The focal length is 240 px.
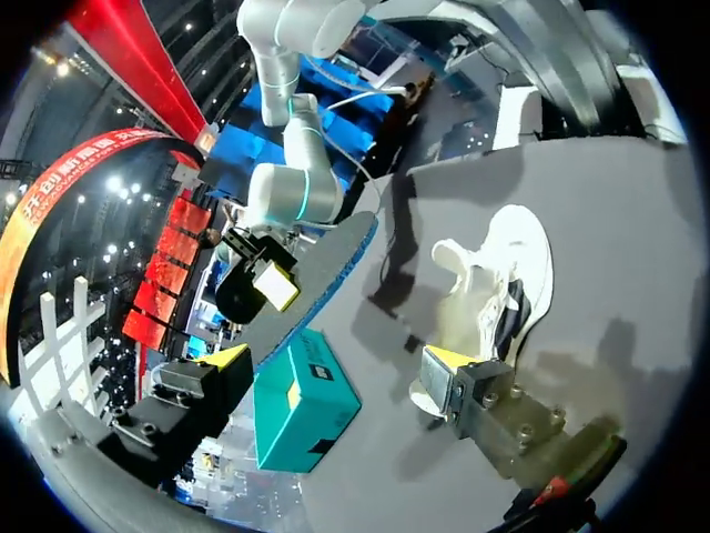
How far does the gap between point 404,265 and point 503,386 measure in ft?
1.579

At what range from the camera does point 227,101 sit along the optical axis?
15.944 feet

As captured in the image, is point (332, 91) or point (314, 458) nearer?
point (314, 458)

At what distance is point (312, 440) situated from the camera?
0.414 meters

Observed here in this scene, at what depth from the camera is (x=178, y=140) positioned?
397.5cm

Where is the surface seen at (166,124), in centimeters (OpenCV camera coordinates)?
(-397.0, -310.7, 336.3)

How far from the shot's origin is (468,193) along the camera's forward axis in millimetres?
422

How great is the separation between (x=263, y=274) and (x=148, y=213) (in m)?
7.228

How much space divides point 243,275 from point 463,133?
2.290 meters

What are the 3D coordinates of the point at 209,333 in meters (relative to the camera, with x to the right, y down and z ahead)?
(-4.004, 2.024, 5.856)

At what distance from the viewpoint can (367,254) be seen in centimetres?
71.3

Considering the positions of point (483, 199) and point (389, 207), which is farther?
point (389, 207)

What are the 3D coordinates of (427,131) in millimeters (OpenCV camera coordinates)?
(975, -1582, 2349)

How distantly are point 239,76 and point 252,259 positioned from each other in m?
7.738

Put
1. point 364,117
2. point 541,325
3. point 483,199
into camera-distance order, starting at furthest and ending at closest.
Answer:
1. point 364,117
2. point 483,199
3. point 541,325

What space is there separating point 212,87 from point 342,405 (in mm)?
7340

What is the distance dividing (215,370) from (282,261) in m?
0.195

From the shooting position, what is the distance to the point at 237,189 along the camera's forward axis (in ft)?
6.316

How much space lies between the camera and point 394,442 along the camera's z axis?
317 mm

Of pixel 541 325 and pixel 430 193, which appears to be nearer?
pixel 541 325

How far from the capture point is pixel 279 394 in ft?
2.422

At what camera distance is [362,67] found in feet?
14.077

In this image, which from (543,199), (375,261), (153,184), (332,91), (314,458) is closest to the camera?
(543,199)
